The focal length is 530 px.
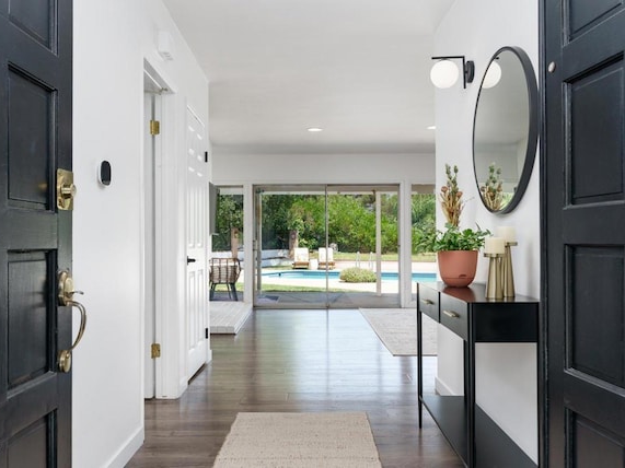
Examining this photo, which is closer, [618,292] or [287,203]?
[618,292]

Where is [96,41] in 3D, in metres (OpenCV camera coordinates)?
(-0.90, -0.81, 2.18)

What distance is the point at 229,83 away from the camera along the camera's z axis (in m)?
4.85

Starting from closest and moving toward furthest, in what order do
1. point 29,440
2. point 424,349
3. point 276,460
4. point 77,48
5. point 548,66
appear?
point 29,440
point 548,66
point 77,48
point 276,460
point 424,349

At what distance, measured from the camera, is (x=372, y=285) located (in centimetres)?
879

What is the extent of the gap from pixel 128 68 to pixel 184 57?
4.38ft

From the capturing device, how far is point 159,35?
3.10 m

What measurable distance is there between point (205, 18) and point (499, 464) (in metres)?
3.05

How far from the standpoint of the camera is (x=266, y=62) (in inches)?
170

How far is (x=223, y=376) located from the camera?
4.14 meters

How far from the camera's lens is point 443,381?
356 centimetres

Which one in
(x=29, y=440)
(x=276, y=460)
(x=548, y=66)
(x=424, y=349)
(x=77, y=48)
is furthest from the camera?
(x=424, y=349)

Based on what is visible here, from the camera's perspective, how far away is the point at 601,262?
122cm

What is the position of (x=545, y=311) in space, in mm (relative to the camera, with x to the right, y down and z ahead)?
(643, 213, 1466)

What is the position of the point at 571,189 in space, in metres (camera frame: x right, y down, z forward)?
(0.65, -0.11, 1.33)

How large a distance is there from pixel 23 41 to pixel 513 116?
2068 millimetres

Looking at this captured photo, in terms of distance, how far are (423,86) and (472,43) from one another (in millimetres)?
2010

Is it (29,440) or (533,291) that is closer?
(29,440)

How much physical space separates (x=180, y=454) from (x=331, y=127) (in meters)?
4.86

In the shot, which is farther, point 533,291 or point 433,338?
point 433,338

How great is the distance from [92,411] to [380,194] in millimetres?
7106

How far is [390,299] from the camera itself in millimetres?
8765

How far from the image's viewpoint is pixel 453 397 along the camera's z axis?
303 centimetres
